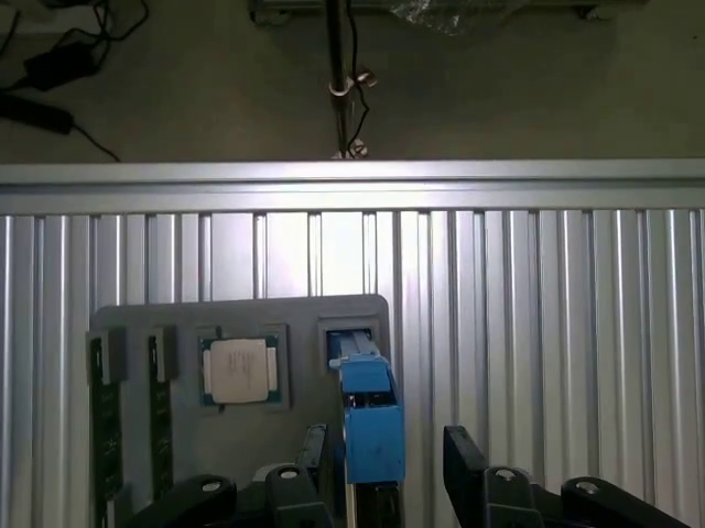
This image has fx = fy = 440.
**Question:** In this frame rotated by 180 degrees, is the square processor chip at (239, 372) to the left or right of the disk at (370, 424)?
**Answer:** right

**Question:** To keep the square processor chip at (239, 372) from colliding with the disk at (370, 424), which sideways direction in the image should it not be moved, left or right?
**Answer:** right

